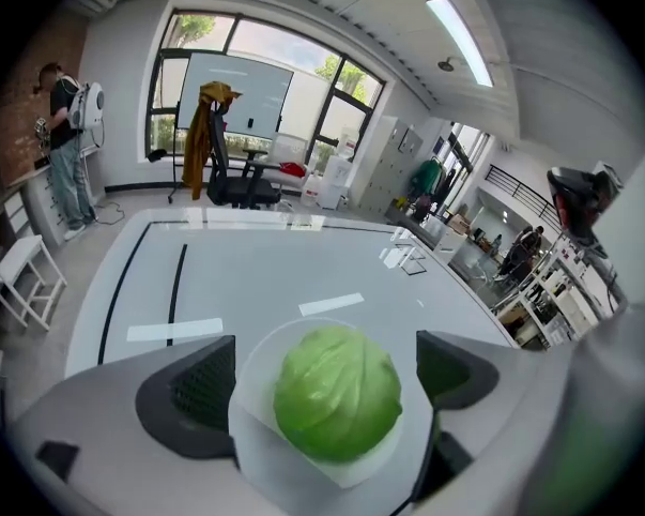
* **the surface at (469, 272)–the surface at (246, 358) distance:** 13 feet
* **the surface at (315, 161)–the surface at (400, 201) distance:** 7 feet
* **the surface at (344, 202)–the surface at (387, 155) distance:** 4 feet
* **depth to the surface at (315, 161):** 9 feet
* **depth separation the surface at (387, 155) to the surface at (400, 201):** 4 feet
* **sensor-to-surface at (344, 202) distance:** 9 feet
